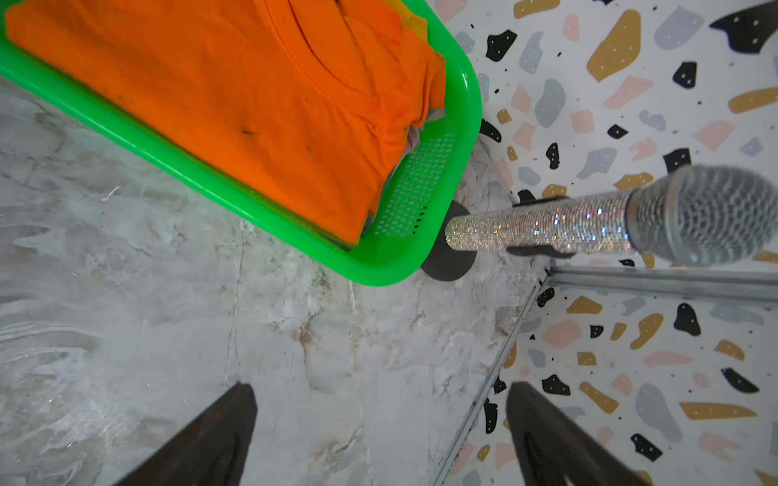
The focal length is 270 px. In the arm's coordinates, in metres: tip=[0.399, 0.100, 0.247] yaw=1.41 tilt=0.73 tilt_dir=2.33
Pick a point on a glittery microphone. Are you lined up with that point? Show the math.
Glittery microphone: pixel (589, 227)
Going straight down, the gripper lands at: (283, 310)
Gap right in the picture ≈ 0.159 m
Gap up in the picture ≈ 0.069 m
Picture right, in the arm's axes = (cos(yaw), sin(yaw)) = (cos(1.41), sin(1.41)) = (0.160, 0.987)
Picture up, in the arm's axes = (-sin(yaw), cos(yaw)) = (-0.987, 0.160)
Move = gap right × picture right + gap up × picture up = 0.159 × (0.160, 0.987) + 0.069 × (-0.987, 0.160) = (-0.043, 0.168) m
Goal = tip + move = (0.399, 0.100) + (-0.043, 0.168) = (0.356, 0.268) m
Distance to move = √((-0.043)² + 0.168²) = 0.173 m
Lined up (within 0.02 m)? 0.173 ≥ 0.02, so no
